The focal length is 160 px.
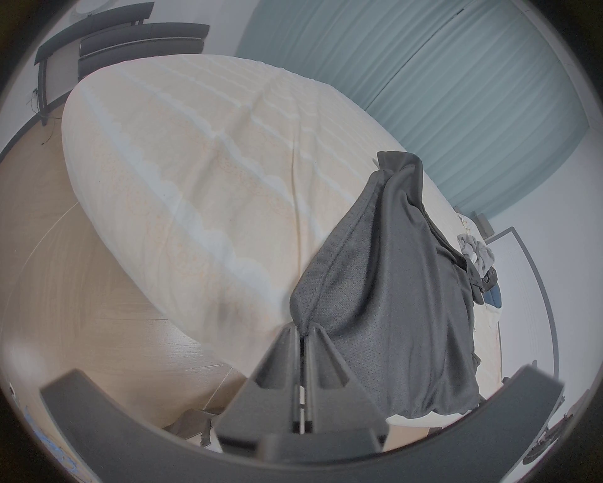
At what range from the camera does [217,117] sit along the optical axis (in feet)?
0.46

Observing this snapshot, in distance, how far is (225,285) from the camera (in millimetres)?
87

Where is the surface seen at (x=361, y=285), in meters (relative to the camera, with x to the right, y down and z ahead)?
(0.048, 0.035, 0.123)

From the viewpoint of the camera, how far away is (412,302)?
0.15 metres

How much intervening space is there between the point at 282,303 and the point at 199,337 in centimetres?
5.9

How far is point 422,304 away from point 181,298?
0.755 feet

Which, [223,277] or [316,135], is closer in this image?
[223,277]

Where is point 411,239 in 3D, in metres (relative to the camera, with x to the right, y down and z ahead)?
(0.162, -0.002, 0.212)

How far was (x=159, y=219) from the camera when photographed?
82mm

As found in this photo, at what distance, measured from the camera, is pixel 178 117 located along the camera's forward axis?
115 mm

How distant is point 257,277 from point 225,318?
0.100 ft

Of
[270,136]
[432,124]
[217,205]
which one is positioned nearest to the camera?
[217,205]

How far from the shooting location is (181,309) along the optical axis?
3.09 inches

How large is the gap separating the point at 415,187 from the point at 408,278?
222 mm

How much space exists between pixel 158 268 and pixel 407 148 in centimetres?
177.1

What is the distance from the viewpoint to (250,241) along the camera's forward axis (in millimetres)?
103

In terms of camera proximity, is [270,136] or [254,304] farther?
[270,136]

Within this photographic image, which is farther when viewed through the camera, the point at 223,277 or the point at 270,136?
the point at 270,136

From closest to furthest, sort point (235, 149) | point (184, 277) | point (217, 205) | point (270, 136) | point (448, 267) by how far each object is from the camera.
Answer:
point (184, 277) < point (217, 205) < point (235, 149) < point (270, 136) < point (448, 267)

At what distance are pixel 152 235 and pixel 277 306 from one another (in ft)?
0.29

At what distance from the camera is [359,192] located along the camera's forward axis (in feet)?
0.67

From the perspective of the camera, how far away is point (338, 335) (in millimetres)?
94

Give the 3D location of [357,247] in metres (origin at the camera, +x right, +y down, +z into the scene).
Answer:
(0.052, 0.006, 0.144)
